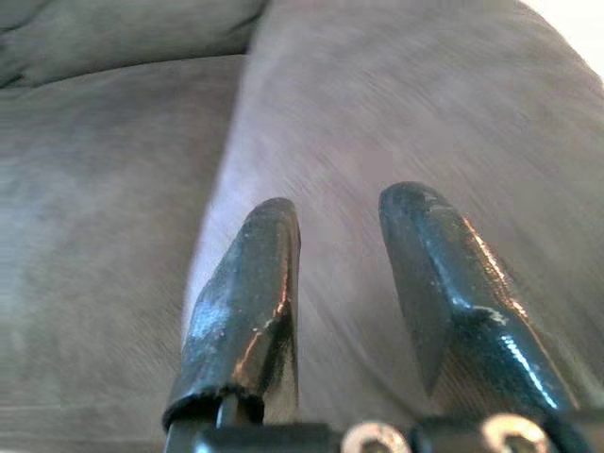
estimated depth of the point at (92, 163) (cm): 41.2
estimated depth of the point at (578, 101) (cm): 18.3
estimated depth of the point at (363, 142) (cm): 19.4
